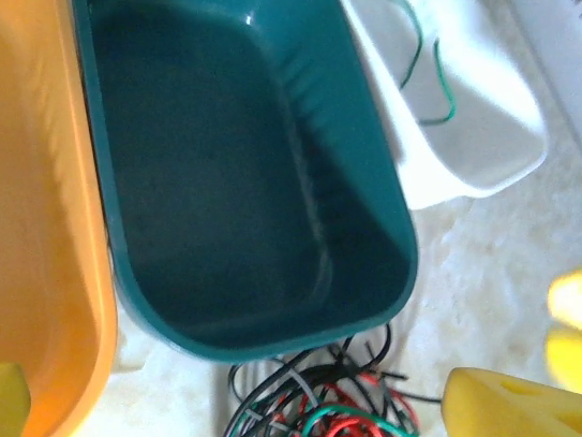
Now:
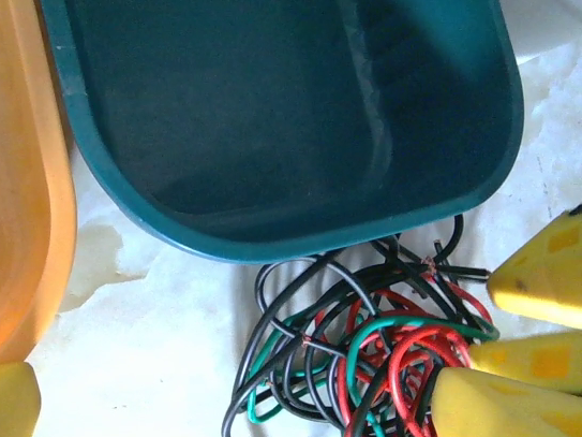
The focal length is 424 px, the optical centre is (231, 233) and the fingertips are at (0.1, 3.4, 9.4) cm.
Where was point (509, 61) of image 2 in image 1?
[408, 220]
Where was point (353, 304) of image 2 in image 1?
[303, 394]
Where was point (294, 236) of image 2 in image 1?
[255, 343]
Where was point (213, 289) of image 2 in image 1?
[194, 380]
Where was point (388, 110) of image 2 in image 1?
[329, 241]
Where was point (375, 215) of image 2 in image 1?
[318, 326]
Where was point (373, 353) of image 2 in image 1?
[319, 434]
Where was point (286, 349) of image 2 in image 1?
[253, 429]
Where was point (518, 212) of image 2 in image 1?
[432, 318]
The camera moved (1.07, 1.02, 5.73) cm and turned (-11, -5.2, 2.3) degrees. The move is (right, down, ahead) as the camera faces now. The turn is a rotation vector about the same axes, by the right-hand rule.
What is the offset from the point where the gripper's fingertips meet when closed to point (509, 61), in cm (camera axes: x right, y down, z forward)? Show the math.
Same point in image 1: (408, 220)
Lens distortion: small
Without the rotation = (408, 220) rotated by (11, 5.2, -2.3) degrees = (458, 126)
Parallax in y = 126 - 61 = 65 px
Pixels from centre = 126 - 233 = -107 px
Depth = (focal length · move down - pixels from centre · move ahead) / parallax = (424 · 1.02 - (-107) · 5.73) / 65 = (432.48 - (-613.11)) / 65 = 1045.59 / 65 = 16.1 cm
Right of the camera ≈ 10.8 cm
Down from the camera ≈ -6.6 cm
Offset = (right, down, depth) - fingertips = (10.8, -6.6, 16.1) - (0.1, 3.4, 9.4) = (10.7, -10.0, 6.7) cm
Between the fingers? no
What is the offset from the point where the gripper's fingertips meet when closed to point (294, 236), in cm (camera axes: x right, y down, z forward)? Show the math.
Same point in image 1: (255, 343)
Lens distortion: small
Without the rotation = (255, 343) rotated by (11, 5.2, -2.3) degrees = (295, 258)
Parallax in y = 258 - 236 = 22 px
Pixels from centre = 258 - 233 = 25 px
Depth = (focal length · move down - pixels from centre · move ahead) / parallax = (424 · 1.02 - 25 · 5.73) / 22 = (432.48 - 143.25) / 22 = 289.23 / 22 = 13.1 cm
Right of the camera = (x - centre x) · depth / focal length = (294 - 231) · 13.1 / 424 = 1.9 cm
Down from the camera = (y - centre y) · depth / focal length = (236 - 233) · 13.1 / 424 = 0.1 cm
Offset = (right, down, depth) - fingertips = (1.9, 0.1, 13.1) - (0.1, 3.4, 9.4) = (1.8, -3.3, 3.7) cm
Between the fingers? no
